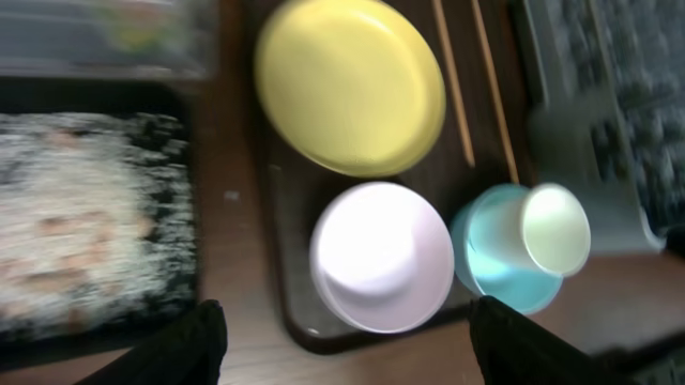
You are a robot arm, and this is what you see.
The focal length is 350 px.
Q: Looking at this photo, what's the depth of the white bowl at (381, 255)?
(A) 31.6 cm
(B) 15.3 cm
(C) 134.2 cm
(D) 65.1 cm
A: A
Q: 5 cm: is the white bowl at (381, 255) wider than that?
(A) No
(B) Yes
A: B
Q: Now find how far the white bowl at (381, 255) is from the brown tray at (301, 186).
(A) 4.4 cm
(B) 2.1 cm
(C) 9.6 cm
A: C
